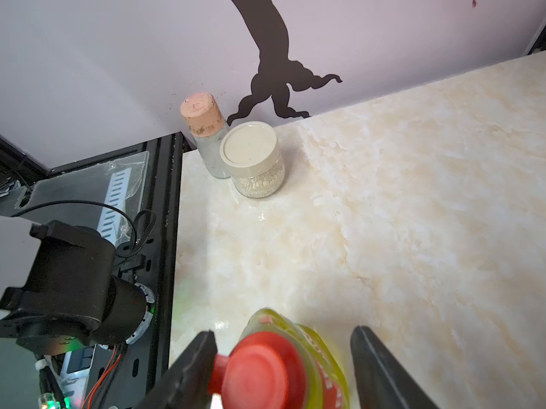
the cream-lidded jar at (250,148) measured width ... 7.2cm
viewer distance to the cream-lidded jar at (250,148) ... 31.6cm
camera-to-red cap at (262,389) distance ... 6.9cm
